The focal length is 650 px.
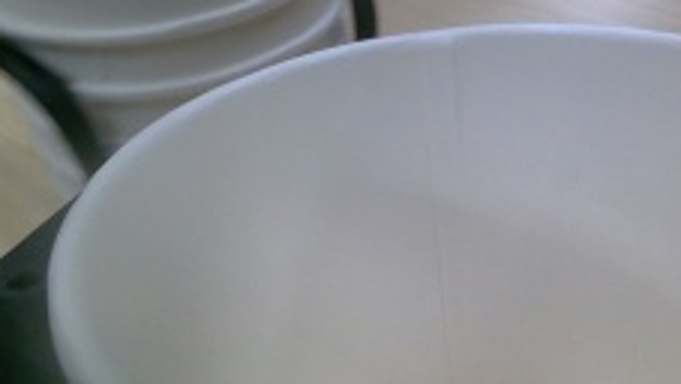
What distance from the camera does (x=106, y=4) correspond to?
0.129 m

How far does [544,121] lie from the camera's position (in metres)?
0.097

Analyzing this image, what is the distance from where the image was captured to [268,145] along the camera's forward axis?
3.82 inches

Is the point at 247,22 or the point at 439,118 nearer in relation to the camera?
the point at 439,118

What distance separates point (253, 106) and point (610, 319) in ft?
0.205

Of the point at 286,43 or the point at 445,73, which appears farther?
the point at 286,43

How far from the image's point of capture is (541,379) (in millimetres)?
105

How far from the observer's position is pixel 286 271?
98 mm

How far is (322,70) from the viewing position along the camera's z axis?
10.0 cm

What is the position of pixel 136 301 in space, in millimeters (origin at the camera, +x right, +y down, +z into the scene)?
(-22, 12, 74)

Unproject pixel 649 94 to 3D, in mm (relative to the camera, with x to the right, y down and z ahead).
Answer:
(44, -14, 88)

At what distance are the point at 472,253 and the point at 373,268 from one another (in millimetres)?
16

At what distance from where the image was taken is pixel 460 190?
10.3 cm

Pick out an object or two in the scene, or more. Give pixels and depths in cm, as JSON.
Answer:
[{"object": "cup", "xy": [529, 277], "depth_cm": 10.3}]

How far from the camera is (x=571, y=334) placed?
0.101 metres

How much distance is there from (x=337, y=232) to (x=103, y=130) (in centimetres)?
7.1

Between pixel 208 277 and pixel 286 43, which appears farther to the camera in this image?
pixel 286 43
